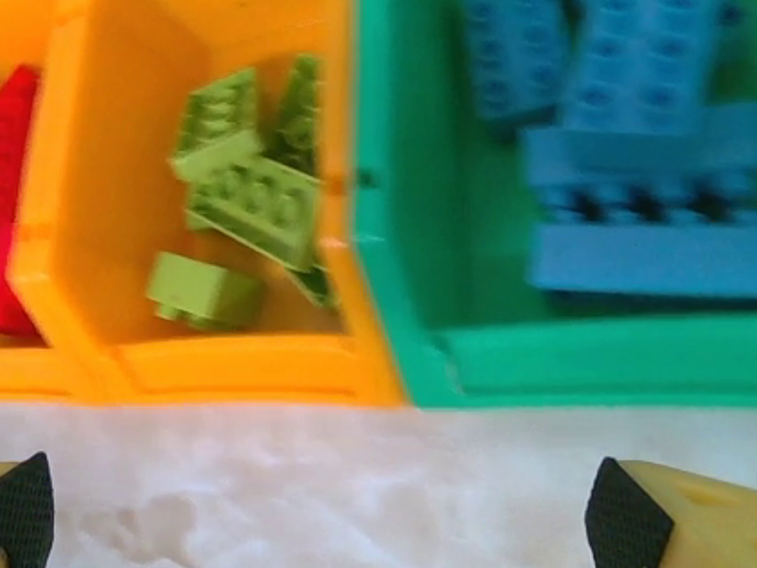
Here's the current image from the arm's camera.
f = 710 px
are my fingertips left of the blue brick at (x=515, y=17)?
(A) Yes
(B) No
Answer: (A) Yes
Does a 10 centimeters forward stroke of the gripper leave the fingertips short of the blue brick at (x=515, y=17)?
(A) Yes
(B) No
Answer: (A) Yes
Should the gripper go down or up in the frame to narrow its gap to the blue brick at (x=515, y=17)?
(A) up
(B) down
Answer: (A) up
